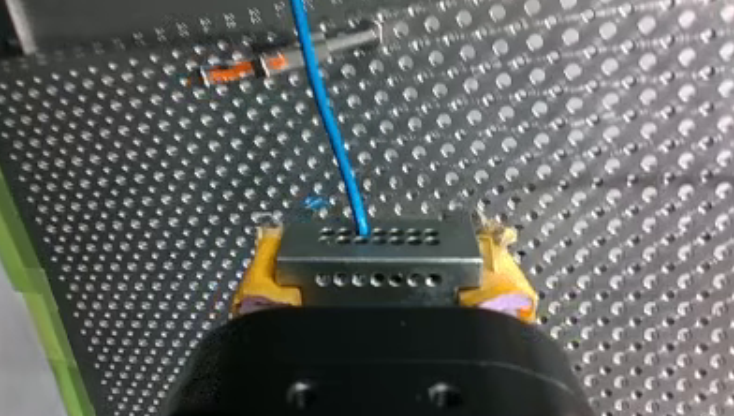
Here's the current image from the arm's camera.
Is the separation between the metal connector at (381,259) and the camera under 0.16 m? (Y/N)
Y.
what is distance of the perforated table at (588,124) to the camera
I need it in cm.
33.9 cm.
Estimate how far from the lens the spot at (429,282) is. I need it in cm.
11.9 cm.
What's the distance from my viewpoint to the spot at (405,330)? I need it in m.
0.083 m.
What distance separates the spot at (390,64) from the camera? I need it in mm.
366 mm.
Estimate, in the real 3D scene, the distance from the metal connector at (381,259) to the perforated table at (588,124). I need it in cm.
26.6 cm.
